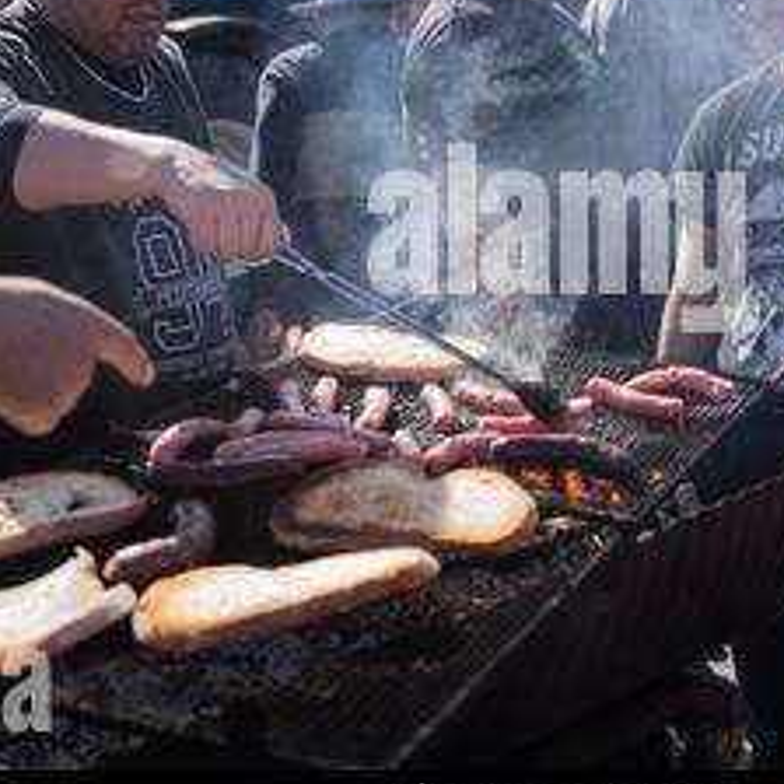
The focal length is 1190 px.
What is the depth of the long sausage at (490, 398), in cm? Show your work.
Edge pixels: (451, 393), (527, 409)
Real span ≈ 18.8 cm
Span in pixels = √((527 − 451)² + (409 − 393)²) = 78 px
Depth = focal length × real span ÷ span in pixels = 1190 × 18.8 ÷ 78 = 286.8 cm
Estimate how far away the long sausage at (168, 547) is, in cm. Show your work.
Edge pixels: (109, 584), (208, 505)
Real span ≈ 20.6 cm
Span in pixels = √((208 − 109)² + (584 − 505)²) = 127 px
Depth = focal length × real span ÷ span in pixels = 1190 × 20.6 ÷ 127 = 193.0 cm
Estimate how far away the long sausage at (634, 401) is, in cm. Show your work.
Edge pixels: (583, 387), (683, 412)
Real span ≈ 24.4 cm
Span in pixels = √((683 − 583)² + (412 − 387)²) = 103 px
Depth = focal length × real span ÷ span in pixels = 1190 × 24.4 ÷ 103 = 281.9 cm
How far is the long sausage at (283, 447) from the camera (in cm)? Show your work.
Edge pixels: (216, 448), (372, 448)
Real span ≈ 31.2 cm
Span in pixels = 372 − 216 = 156 px
Depth = focal length × real span ÷ span in pixels = 1190 × 31.2 ÷ 156 = 238.0 cm
